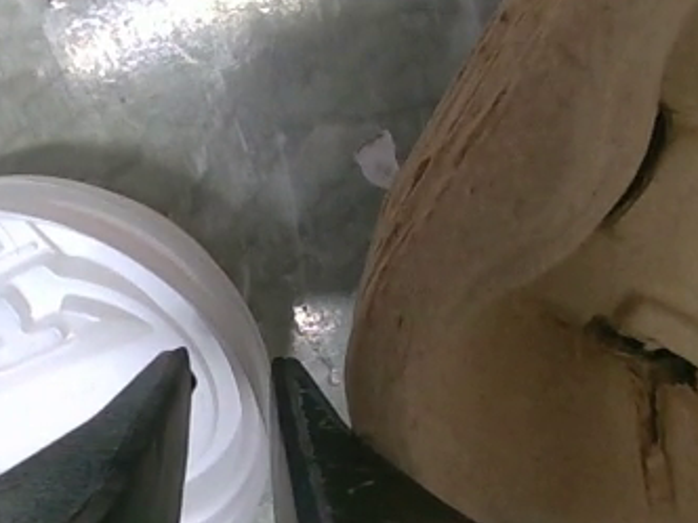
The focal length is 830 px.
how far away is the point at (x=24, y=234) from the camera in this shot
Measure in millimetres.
155 mm from the camera.
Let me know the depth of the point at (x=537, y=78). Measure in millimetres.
Approximately 87 mm.
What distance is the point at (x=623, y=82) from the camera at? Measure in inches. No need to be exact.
Its depth is about 3 in.
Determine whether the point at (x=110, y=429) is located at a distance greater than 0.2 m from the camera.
no
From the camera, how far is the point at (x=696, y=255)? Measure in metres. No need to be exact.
It's about 0.13 m away.
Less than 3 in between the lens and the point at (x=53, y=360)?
no
